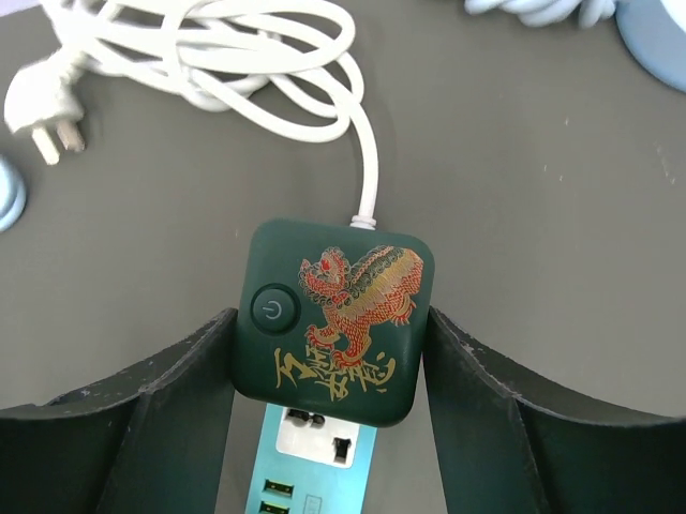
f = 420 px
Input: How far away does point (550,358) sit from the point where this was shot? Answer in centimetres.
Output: 19.9 cm
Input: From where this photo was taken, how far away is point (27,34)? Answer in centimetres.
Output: 25.2 cm
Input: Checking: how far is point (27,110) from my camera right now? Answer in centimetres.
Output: 22.0 cm
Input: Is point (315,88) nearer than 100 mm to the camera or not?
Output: No
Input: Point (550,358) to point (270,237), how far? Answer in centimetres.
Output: 15.0 cm
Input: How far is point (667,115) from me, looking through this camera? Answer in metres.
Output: 0.202 m
